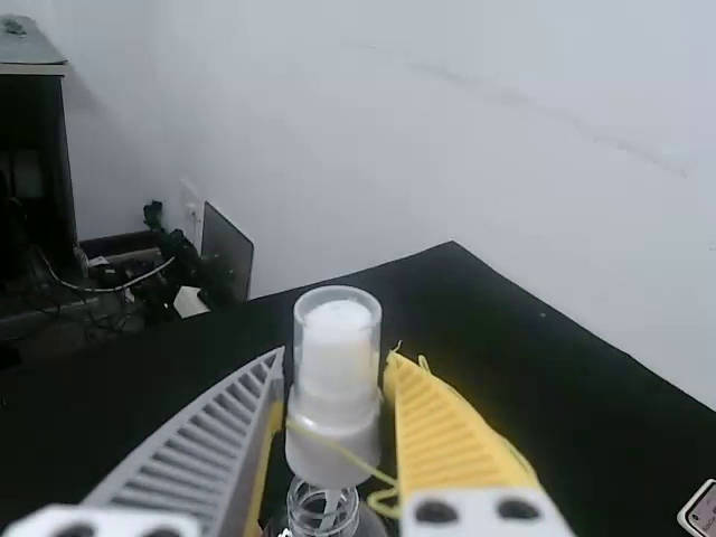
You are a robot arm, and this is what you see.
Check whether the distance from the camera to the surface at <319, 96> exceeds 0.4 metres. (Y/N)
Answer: Y
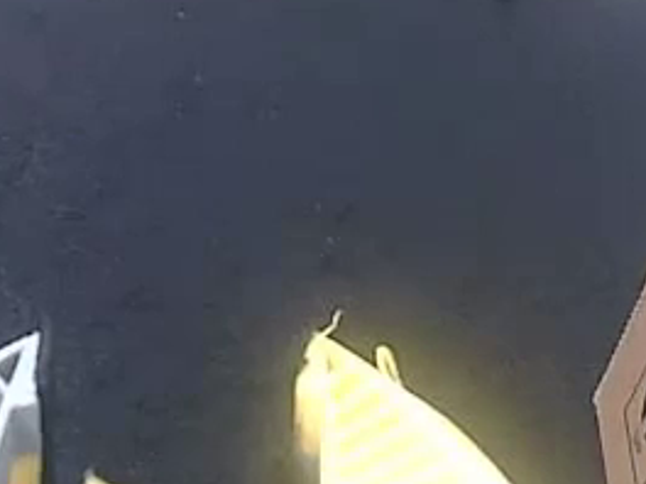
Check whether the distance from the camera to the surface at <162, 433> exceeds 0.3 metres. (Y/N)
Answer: N
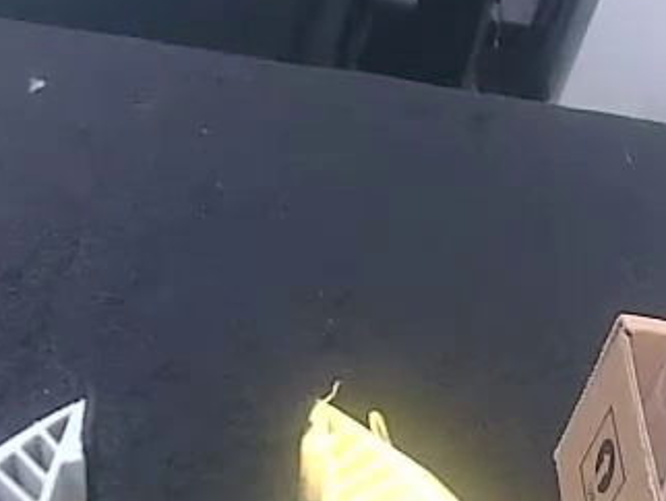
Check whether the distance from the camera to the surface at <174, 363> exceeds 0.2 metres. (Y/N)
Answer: Y
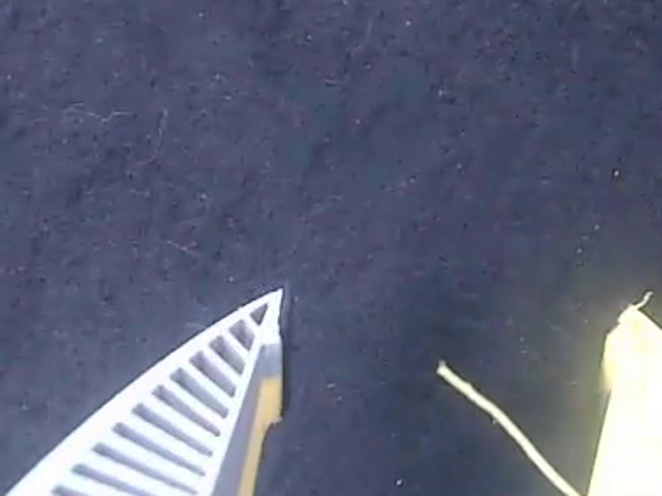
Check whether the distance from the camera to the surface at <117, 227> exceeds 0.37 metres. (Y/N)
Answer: N
